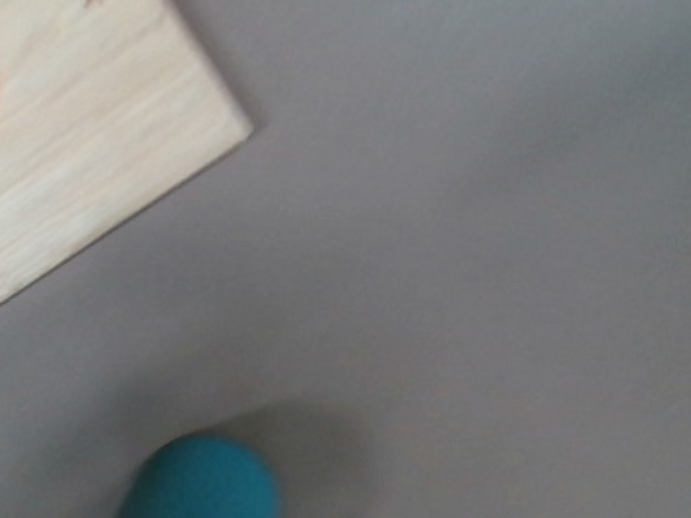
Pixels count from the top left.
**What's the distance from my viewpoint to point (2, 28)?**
31.8 centimetres

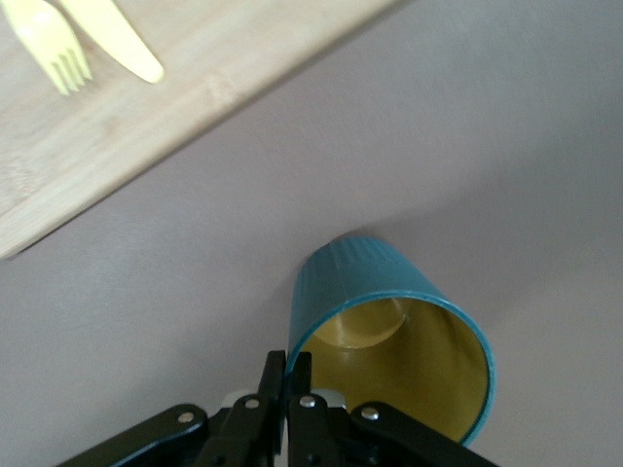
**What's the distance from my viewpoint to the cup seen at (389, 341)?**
22.8 centimetres

